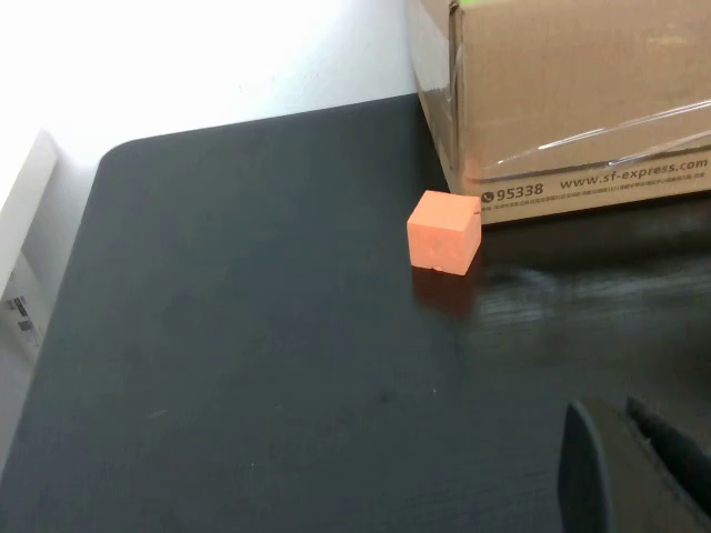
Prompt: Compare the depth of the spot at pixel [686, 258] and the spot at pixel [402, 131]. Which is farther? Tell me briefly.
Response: The spot at pixel [402, 131] sits farther back.

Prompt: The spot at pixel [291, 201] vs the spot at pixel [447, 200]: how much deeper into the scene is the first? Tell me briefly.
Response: Estimated 8.0 centimeters.

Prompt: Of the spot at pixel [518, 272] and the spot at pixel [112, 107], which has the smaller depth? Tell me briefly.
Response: The spot at pixel [518, 272].

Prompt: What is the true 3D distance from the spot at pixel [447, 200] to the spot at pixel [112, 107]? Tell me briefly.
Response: Somewhere around 33.1 centimeters.

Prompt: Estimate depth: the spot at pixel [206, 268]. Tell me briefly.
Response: Looks like 45.8 centimeters.

